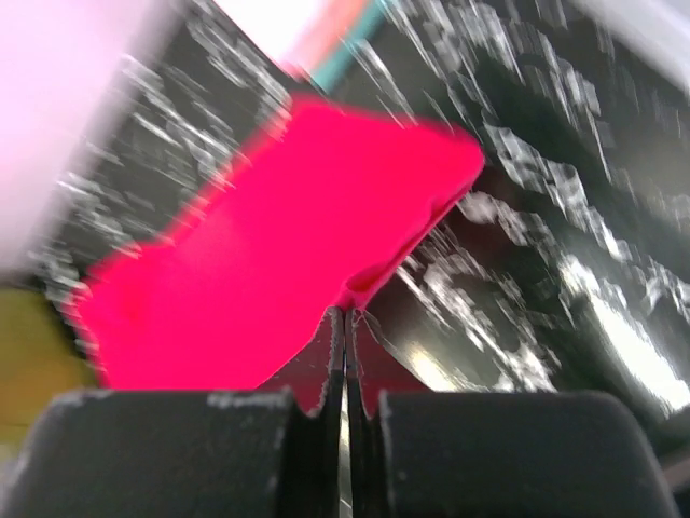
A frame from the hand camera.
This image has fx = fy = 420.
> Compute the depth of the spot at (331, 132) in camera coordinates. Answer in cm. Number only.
50
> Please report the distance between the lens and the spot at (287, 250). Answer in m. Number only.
0.52
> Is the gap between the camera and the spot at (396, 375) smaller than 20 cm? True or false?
true
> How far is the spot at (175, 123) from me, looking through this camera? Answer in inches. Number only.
23
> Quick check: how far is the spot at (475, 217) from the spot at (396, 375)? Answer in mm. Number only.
350
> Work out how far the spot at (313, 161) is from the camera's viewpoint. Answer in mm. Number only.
508
